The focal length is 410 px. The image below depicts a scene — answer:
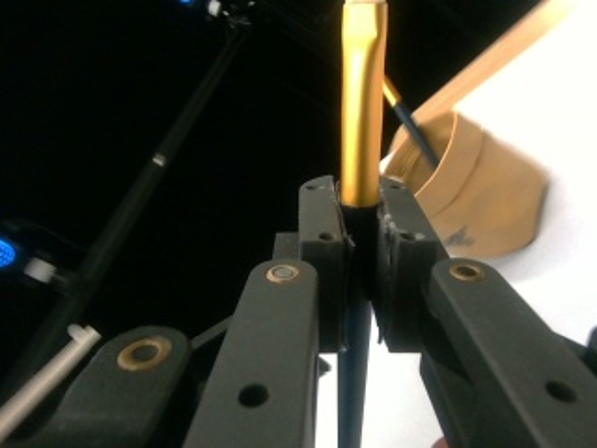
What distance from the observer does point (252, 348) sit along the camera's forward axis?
2.19 inches

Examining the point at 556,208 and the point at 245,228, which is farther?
the point at 245,228

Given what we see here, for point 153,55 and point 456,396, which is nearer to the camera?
point 456,396

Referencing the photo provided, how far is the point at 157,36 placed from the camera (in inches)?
41.08

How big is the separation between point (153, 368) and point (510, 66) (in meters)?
0.39

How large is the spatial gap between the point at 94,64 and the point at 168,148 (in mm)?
258

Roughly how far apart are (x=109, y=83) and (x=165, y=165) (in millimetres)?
233

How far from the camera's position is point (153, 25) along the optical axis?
1.04 m

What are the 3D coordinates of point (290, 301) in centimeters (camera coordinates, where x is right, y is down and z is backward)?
(-0.1, 1.2, -6.6)

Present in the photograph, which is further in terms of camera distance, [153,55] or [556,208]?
[153,55]

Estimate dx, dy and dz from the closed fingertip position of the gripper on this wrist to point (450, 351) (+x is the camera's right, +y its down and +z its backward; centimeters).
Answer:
(1.1, 1.6, 4.3)

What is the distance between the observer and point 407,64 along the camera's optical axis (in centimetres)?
122.9

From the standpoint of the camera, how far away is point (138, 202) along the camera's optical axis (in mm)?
997

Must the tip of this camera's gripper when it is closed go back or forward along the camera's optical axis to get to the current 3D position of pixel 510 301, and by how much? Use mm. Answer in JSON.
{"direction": "back", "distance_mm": 48}

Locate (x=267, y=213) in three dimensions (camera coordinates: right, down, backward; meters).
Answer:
(-0.081, -0.027, -1.100)

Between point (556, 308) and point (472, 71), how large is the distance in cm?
35.2

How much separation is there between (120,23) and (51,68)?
0.20m

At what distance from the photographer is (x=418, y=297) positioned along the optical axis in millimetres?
78

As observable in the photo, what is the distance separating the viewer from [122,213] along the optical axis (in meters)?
0.98

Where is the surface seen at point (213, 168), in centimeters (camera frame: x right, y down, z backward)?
(-21.9, -14.3, -107.0)

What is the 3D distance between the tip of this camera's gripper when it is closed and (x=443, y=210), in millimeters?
129

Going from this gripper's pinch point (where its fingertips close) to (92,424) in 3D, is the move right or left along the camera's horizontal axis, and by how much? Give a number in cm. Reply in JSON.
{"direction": "left", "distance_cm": 3.9}

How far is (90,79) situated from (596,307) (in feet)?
3.60

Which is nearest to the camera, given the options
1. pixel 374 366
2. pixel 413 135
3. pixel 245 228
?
pixel 413 135

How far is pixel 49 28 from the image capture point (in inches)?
38.32

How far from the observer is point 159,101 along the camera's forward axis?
40.72 inches

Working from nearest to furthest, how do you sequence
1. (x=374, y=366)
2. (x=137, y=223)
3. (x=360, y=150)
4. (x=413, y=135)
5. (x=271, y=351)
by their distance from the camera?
(x=271, y=351)
(x=360, y=150)
(x=413, y=135)
(x=374, y=366)
(x=137, y=223)
